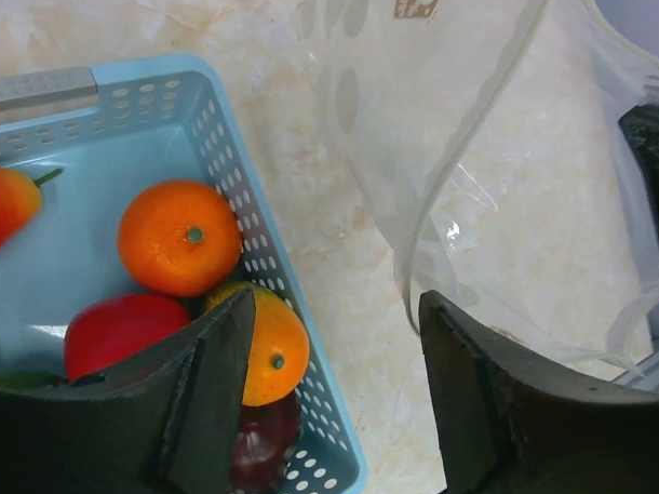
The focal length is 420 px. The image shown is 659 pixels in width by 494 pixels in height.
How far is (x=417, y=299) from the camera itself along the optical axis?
40.6cm

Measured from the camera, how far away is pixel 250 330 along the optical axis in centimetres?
14.3

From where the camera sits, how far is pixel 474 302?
439 mm

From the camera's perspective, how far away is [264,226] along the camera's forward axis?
0.854 ft

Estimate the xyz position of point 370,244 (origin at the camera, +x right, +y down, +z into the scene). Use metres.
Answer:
(0.037, -0.002, 0.387)

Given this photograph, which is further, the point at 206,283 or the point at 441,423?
the point at 206,283

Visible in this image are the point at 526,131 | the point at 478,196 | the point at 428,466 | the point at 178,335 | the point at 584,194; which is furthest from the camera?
the point at 584,194

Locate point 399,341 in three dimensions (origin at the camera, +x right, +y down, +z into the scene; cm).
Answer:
(6.5, 8.8, 39.3)

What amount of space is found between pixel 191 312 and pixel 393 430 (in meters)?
0.22

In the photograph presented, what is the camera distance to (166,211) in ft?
0.84

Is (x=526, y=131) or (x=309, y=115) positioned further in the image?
(x=526, y=131)

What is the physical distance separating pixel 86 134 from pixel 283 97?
0.512ft

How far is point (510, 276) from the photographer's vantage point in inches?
18.32

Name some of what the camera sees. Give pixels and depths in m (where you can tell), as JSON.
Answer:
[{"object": "red fruit", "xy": [119, 331], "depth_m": 0.229}, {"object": "clear zip-top bag", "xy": [502, 203]}, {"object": "basket wall", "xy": [234, 192], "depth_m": 0.279}, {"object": "zipper", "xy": [455, 150]}]

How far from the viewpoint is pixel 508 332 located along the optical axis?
45.8 cm

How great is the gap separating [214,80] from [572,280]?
0.47m

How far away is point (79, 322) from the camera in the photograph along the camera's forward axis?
230 mm

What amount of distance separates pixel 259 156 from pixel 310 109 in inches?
2.60
